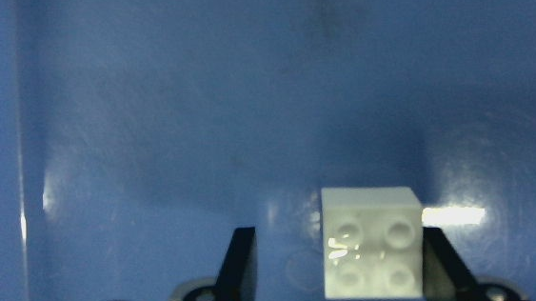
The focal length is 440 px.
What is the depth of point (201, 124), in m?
0.165
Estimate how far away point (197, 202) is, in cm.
16.8
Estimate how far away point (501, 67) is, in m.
0.161
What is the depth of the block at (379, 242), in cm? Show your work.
True span ≈ 3.3 cm
Opposite edges: (324, 243), (422, 242)
Apparent span = √((422 − 324)² + (243 − 242)²) = 98 px
Depth = focal length × true span ÷ apparent span = 440 × 3.3 ÷ 98 = 14.8 cm
